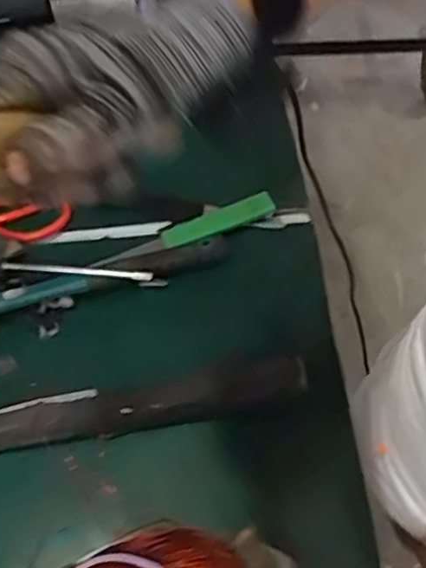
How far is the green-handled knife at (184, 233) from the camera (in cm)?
65.6
